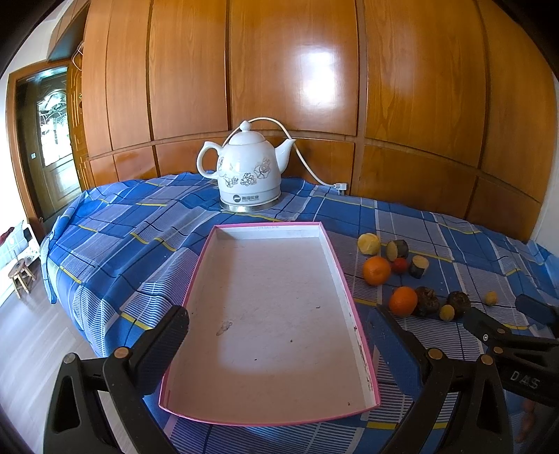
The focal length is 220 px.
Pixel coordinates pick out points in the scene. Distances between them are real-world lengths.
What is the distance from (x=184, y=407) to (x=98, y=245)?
44.0cm

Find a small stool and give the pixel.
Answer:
[21, 279]

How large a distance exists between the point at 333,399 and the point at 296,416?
0.127 feet

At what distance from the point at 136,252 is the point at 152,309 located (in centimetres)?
18.6

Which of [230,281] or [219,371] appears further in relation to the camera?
[230,281]

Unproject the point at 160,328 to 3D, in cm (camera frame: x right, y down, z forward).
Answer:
(-5.1, 3.7, 7.9)

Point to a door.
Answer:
(52, 140)

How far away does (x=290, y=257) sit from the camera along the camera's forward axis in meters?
0.334

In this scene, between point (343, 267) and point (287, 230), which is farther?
point (287, 230)

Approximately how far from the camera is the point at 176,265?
0.294 m

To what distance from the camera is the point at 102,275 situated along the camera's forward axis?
286mm

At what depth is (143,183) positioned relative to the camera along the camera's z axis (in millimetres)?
694

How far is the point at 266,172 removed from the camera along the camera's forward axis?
0.440 metres

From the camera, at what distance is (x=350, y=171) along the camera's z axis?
553 mm

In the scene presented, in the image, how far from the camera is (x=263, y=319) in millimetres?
241

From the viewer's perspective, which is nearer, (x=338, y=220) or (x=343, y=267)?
(x=343, y=267)

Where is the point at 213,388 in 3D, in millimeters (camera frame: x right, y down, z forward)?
(-62, 141, 167)

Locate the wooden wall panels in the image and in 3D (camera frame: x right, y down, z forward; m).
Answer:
(296, 87), at (0.052, -0.419, 0.466)

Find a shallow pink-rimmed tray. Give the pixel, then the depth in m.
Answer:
(349, 304), 0.226 m

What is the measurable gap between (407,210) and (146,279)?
0.604 m

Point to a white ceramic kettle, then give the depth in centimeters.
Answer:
(248, 175), 43.1 centimeters

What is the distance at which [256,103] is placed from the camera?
52.5 centimetres
